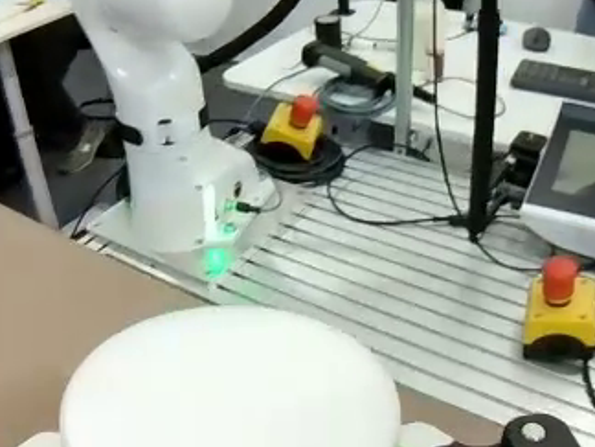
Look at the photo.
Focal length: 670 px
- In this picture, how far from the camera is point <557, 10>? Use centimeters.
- Approximately 223.6 centimeters
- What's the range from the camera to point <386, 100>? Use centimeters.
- Approximately 108.9 centimeters
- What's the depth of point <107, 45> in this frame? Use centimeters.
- Approximately 72.6 centimeters
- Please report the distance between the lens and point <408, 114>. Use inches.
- Approximately 40.3 inches
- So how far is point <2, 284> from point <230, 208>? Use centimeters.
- Approximately 33.9 centimeters
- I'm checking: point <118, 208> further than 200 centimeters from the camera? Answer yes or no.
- No
